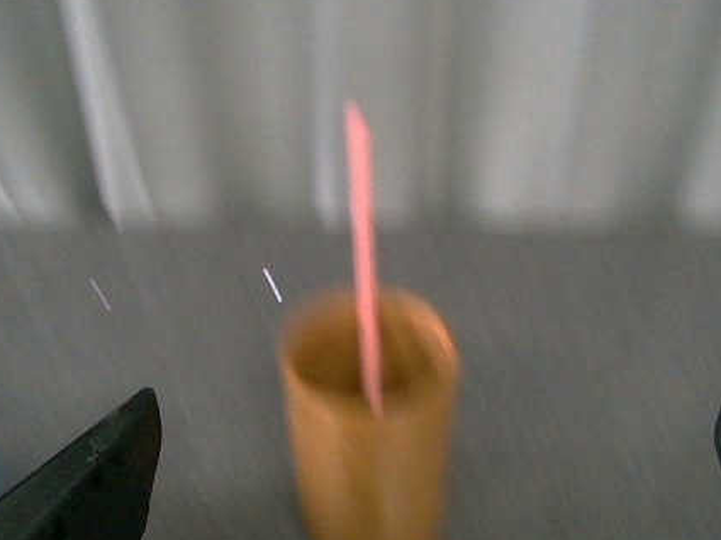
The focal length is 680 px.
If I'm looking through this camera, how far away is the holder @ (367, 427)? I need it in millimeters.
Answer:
288mm, roughly.
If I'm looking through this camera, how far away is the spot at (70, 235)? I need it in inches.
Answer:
It's about 24.2in away.
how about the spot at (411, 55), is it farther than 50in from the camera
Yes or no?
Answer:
No
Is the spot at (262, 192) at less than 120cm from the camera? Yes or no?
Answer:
Yes
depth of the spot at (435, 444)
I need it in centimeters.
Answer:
31.8cm.
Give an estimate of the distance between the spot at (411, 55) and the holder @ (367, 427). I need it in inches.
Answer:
13.7in
